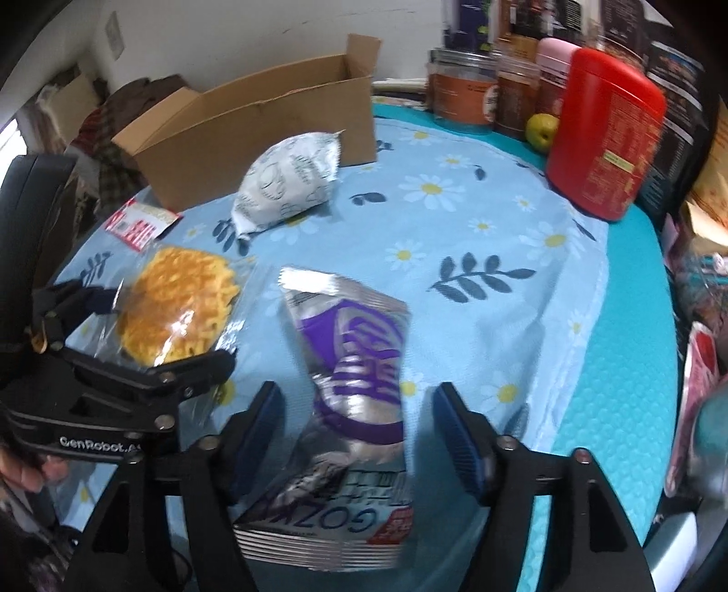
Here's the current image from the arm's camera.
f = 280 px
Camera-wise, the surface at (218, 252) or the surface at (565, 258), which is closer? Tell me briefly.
The surface at (565, 258) is closest.
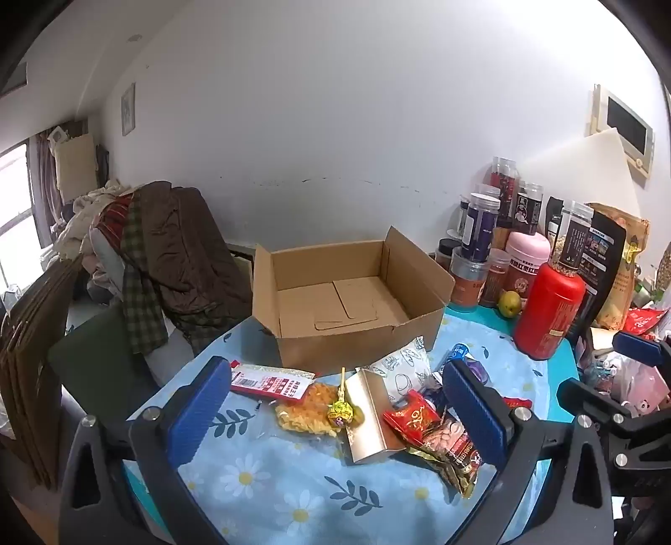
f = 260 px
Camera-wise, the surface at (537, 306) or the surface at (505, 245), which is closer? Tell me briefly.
The surface at (537, 306) is closest.
